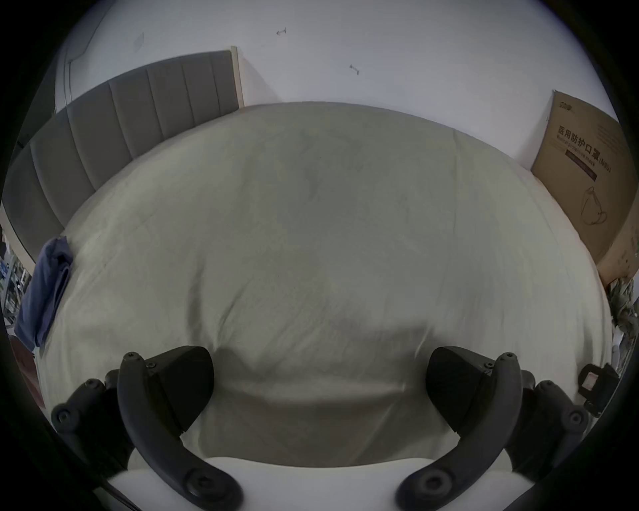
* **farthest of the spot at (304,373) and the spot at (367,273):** The spot at (367,273).
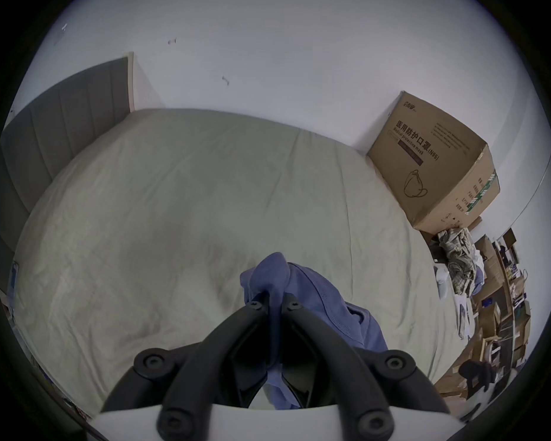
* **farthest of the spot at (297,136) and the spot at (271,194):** The spot at (297,136).
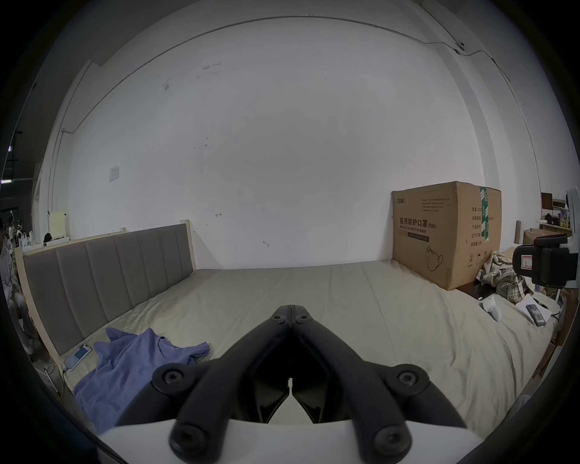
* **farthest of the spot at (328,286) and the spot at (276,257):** The spot at (276,257).
